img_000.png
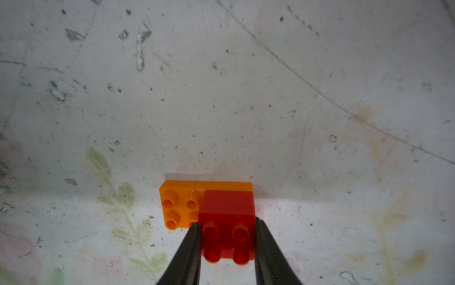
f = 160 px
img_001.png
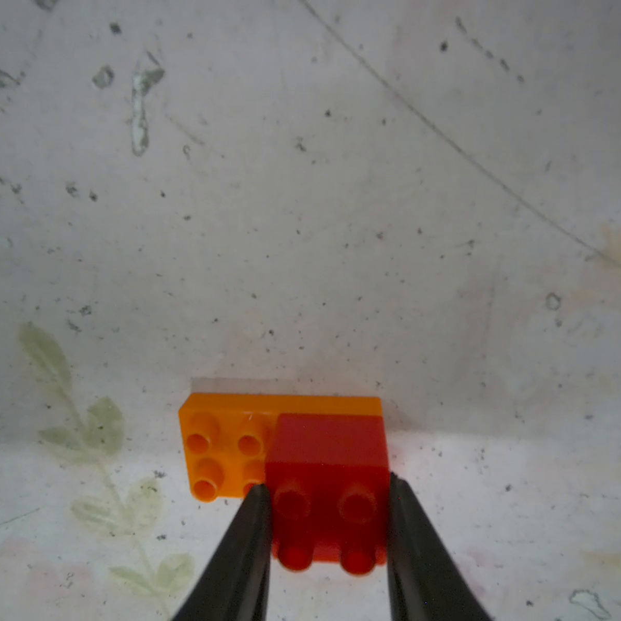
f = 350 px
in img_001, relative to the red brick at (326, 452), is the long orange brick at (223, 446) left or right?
left
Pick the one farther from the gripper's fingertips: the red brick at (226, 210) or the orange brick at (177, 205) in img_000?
orange brick
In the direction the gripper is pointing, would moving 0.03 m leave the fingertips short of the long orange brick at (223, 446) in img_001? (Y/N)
N
